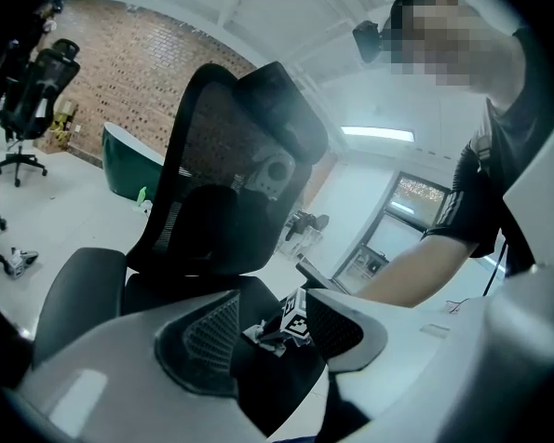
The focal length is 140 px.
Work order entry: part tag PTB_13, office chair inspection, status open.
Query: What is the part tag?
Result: The part tag is PTB_13.
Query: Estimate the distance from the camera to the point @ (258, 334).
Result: 0.32 meters
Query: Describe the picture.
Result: A fisheye view past a gripper's two jaws shows a black mesh office chair, a person in a dark short-sleeved top with a blurred face, and a bright room with a brick-patterned wall.
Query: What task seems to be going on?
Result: Unclear; perhaps handling something at an office chair
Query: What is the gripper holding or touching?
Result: Nothing clearly visible
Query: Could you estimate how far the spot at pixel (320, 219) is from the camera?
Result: 2.80 meters
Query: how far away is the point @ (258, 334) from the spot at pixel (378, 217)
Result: 2.83 meters
